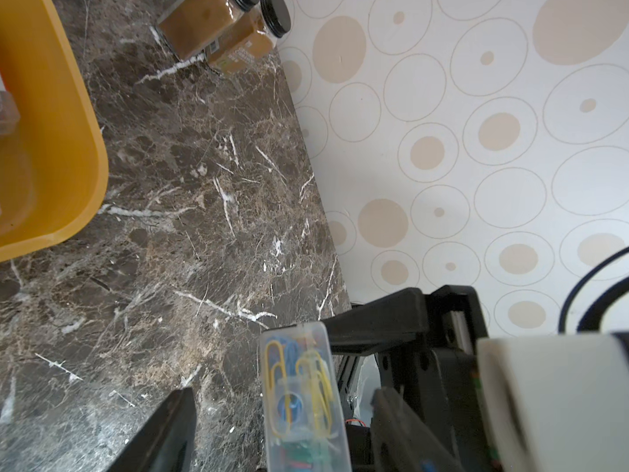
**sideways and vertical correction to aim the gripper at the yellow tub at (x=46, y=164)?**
15.2 centimetres to the left / 4.0 centimetres up.

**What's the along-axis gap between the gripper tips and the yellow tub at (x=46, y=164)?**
About 12.8 centimetres.

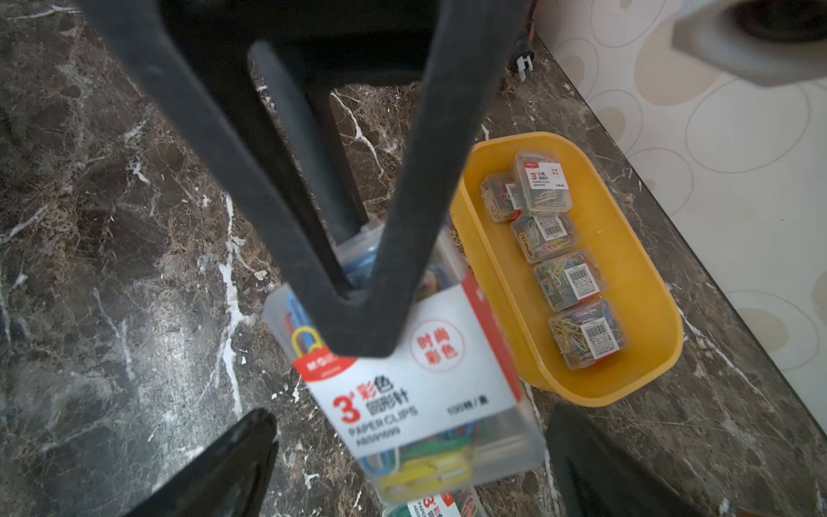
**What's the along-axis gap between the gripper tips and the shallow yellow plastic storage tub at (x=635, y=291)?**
About 18.9 centimetres.

